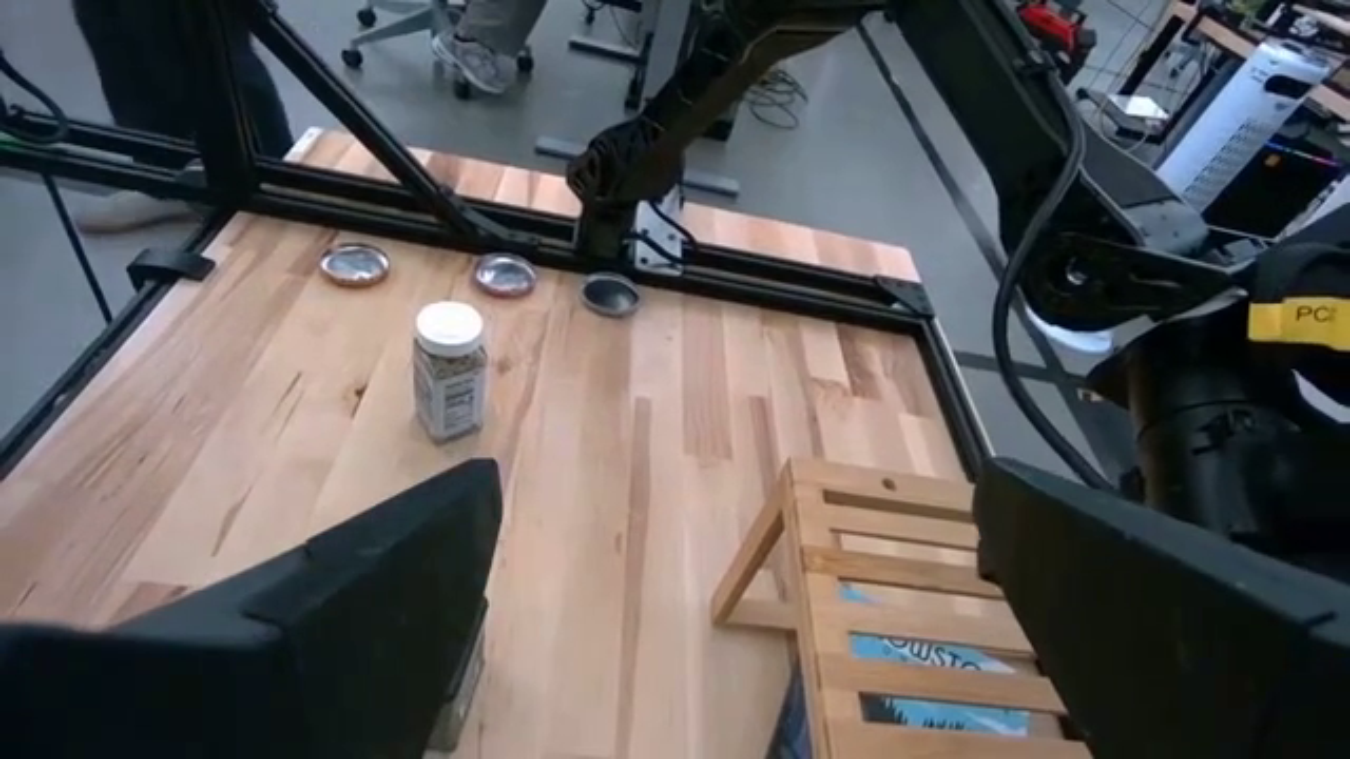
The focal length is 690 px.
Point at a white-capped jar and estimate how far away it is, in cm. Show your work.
Pixel: (450, 370)
Edge pixels: (414, 371), (486, 371)
Size in the image = 486 − 414 = 72 px
True size ≈ 4.9 cm
Depth = focal length × true size / size in the image = 690 × 4.9 / 72 = 47.0 cm
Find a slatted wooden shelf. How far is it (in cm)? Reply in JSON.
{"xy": [886, 580], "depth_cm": 32.8}
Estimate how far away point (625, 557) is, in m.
0.500
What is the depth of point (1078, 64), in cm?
375.1
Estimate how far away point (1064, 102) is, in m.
0.321
